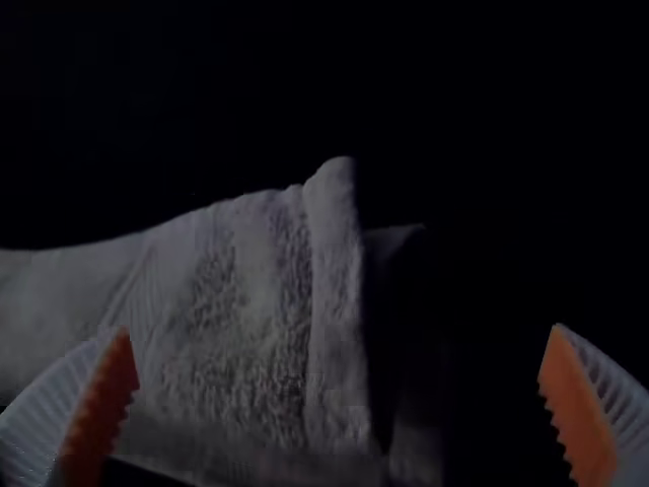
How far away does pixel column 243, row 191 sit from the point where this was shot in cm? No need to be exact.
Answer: Around 21 centimetres.
